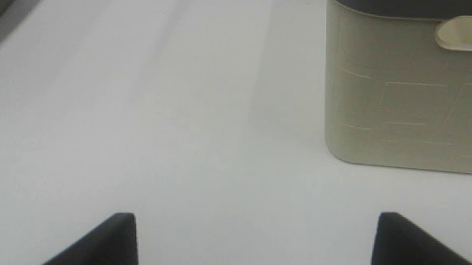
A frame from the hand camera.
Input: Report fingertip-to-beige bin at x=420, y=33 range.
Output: 22.3 centimeters
